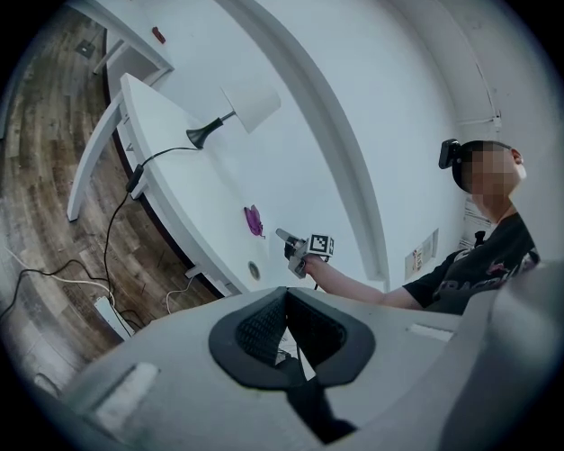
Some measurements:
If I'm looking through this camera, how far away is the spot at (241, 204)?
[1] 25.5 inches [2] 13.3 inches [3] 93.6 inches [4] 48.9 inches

1

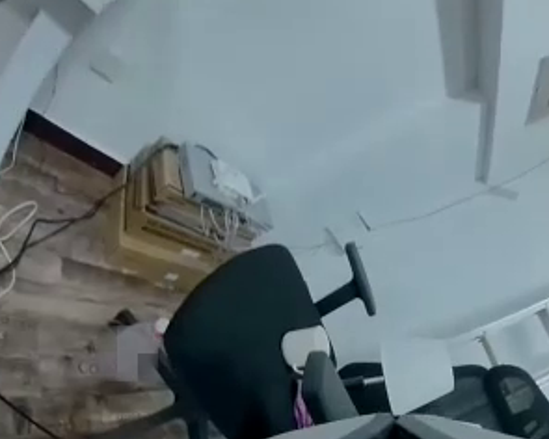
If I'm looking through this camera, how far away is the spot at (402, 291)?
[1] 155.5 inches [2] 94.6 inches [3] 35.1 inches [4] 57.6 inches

4

